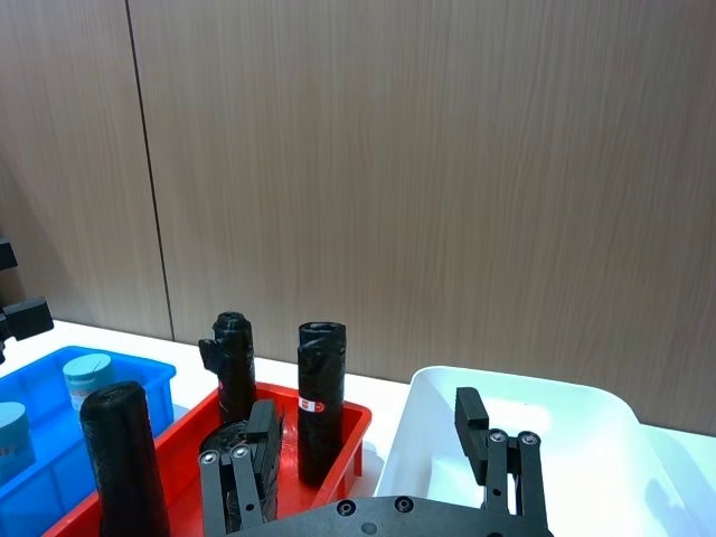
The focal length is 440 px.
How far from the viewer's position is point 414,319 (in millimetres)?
605

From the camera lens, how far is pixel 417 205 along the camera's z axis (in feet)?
1.825

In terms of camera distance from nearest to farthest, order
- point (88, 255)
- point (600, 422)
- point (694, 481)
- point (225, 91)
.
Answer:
point (600, 422) < point (694, 481) < point (225, 91) < point (88, 255)

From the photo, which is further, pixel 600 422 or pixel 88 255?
pixel 88 255

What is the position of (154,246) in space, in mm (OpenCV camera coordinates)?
(-321, -36, 702)

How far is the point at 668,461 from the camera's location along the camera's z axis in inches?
19.58

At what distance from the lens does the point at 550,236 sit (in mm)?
519

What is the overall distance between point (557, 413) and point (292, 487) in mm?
274

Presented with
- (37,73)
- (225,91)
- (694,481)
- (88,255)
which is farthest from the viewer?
(88,255)

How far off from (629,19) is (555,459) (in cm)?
44.6

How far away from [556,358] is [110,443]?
499mm

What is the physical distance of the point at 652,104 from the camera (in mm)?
450

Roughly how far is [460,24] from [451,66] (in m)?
0.044

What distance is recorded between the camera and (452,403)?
0.454 metres

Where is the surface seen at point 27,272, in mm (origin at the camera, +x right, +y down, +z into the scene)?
(-605, 6, 804)

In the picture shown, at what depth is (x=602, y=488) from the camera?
0.403m

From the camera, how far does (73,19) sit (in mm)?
620

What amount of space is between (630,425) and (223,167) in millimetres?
567

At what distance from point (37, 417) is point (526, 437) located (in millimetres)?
608

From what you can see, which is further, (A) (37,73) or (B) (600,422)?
(A) (37,73)

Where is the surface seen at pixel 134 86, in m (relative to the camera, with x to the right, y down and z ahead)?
(-0.317, -0.262, 0.626)

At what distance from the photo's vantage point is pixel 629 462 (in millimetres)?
372

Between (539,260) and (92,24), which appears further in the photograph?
(92,24)
